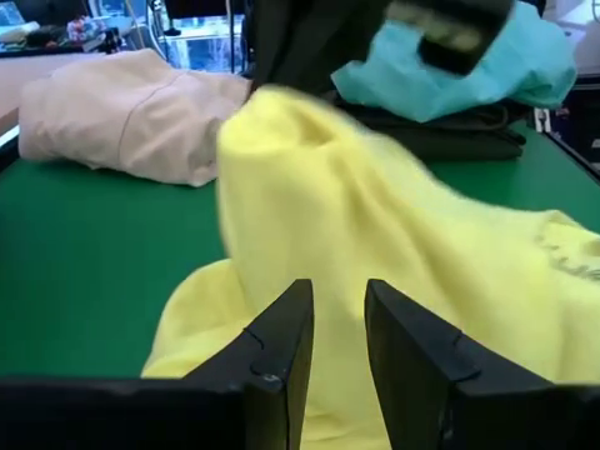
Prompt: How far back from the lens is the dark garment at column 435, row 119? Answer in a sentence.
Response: The distance from the camera to the dark garment at column 435, row 119 is 457 mm.

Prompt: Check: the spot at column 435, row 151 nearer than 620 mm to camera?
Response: yes

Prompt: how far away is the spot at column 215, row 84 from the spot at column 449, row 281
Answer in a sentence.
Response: The spot at column 449, row 281 and the spot at column 215, row 84 sit about 503 mm from each other.

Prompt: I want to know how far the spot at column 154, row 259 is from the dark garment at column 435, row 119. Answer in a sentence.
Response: The 3D distance between the spot at column 154, row 259 and the dark garment at column 435, row 119 comes to 334 mm.

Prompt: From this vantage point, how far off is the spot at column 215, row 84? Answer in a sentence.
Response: The range from the camera to the spot at column 215, row 84 is 576 mm.

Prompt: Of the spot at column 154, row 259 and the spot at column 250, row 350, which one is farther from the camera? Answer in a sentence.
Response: Between the spot at column 250, row 350 and the spot at column 154, row 259, the more distant from the lens is the spot at column 154, row 259.

